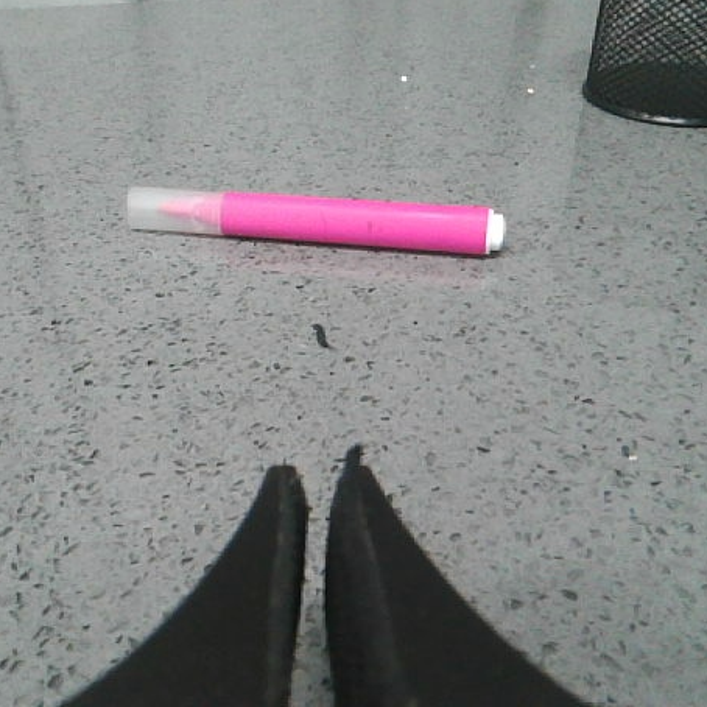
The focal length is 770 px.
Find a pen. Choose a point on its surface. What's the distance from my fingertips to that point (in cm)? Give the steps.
Where the fingertips would meet: at (316, 520), depth: about 11.6 cm
Pen: at (334, 220), depth: about 26.0 cm
Ahead = object depth - fingertip depth = 26.0 - 11.6 = 14.4 cm
Right of the fingertips: about 0.6 cm
Down from the fingertips: about -6.1 cm
Total distance = sqrt(ahead^2 + right^2 + down^2) = sqrt(14.4^2 + 0.6^2 + (-6.1)^2) = 15.7 cm
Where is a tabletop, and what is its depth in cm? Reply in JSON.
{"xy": [53, 427], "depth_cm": 19.9}
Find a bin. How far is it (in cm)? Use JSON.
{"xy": [692, 38], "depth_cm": 33.6}
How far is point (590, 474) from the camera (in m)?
0.180
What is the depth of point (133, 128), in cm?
37.0
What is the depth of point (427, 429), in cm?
19.4
